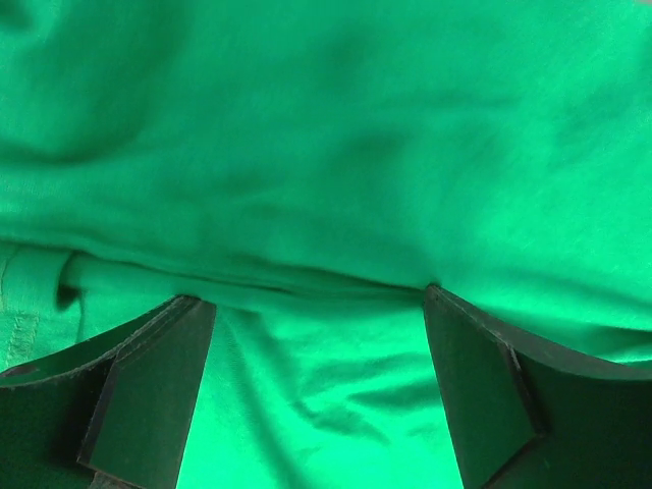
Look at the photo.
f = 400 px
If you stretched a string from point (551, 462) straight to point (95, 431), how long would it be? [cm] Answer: 8.2 centimetres
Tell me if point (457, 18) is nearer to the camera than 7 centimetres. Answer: no
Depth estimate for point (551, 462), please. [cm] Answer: 7.0 centimetres
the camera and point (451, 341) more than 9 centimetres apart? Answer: yes
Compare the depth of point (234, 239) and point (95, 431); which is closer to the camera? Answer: point (95, 431)
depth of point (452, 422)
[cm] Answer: 11.7 centimetres
